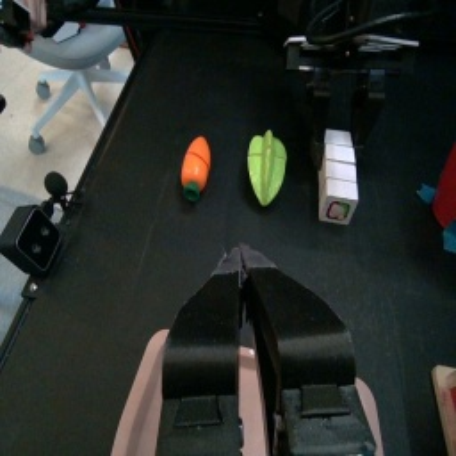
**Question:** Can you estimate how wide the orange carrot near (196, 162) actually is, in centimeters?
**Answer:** around 3.3 cm

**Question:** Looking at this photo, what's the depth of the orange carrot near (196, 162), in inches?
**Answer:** around 13.7 in

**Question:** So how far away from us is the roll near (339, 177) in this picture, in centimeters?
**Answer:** around 32.0 cm

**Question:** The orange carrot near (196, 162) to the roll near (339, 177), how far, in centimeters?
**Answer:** around 16.9 cm

